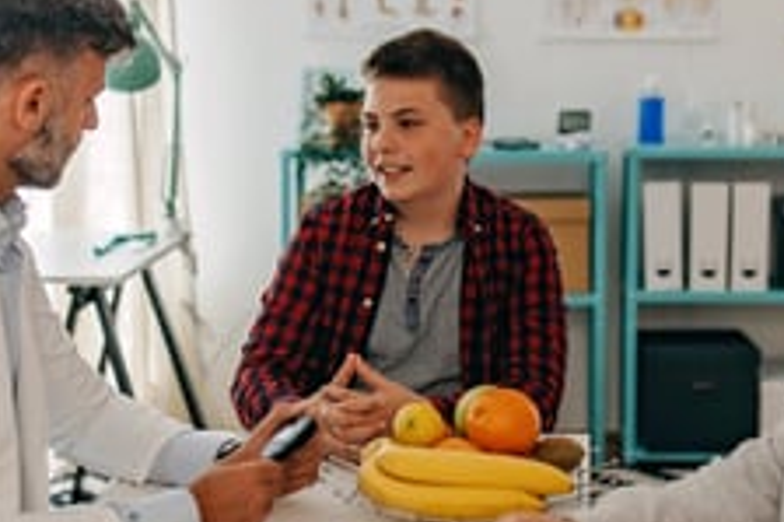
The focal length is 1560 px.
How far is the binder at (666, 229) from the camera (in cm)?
453.1
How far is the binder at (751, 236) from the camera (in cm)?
452.0
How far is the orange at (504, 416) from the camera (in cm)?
181.9
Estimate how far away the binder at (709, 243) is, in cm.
452.0
